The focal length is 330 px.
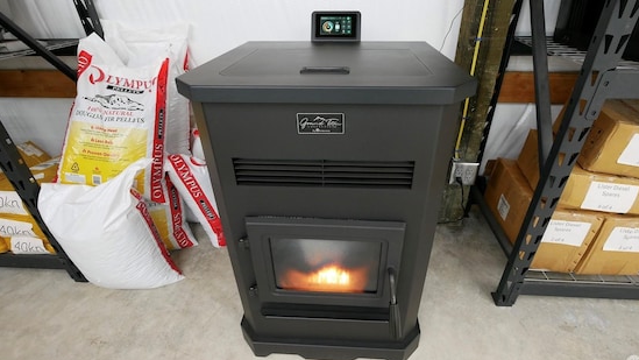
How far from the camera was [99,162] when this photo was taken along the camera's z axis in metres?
1.10

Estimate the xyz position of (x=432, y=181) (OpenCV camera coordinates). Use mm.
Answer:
(222, 2, 635)

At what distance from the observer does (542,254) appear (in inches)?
41.8

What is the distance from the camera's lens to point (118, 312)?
1105 millimetres

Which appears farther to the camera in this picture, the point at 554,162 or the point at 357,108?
the point at 554,162

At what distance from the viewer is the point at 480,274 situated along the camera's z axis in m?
1.17

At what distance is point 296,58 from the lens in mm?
773

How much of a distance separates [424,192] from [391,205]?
7 cm

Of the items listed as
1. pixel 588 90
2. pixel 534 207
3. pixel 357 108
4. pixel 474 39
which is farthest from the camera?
pixel 474 39

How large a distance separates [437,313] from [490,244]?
0.44 m

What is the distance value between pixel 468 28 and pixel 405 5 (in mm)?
220

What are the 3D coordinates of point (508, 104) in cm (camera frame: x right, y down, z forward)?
(73, -29, 124)

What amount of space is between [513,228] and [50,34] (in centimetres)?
183

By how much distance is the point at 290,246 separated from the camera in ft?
2.58

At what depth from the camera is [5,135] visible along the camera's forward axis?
98 centimetres

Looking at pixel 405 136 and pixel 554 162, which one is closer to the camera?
pixel 405 136

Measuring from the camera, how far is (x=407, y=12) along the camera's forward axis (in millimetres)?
1087

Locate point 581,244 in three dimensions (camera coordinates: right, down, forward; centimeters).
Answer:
(83, 20, 101)

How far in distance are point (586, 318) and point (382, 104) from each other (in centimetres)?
102

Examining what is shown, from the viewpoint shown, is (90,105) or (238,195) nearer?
(238,195)

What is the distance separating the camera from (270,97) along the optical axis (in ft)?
1.85

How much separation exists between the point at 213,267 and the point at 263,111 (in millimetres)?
852

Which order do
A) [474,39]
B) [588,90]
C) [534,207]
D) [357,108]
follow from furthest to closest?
1. [474,39]
2. [534,207]
3. [588,90]
4. [357,108]
